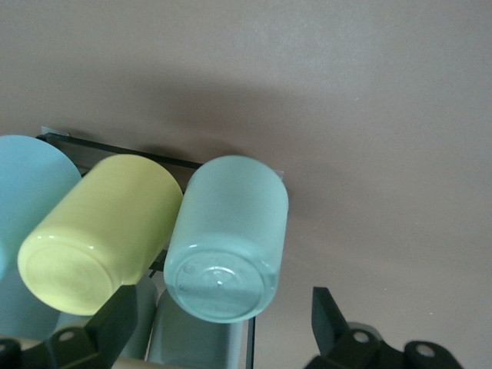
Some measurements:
Prompt: With the gripper opened to 0.04 m, will the yellow cup at (96, 244) fit between the fingers?
A: No
B: Yes
Response: A

Prompt: With the gripper opened to 0.1 m, will the light blue tapered plastic cup at (226, 246) fit between the fingers?
A: No
B: Yes
Response: B

Prompt: How long do you think the light blue tapered plastic cup at (226, 246) is?
A: 0.168 m
B: 0.278 m
C: 0.102 m
D: 0.460 m
Response: C

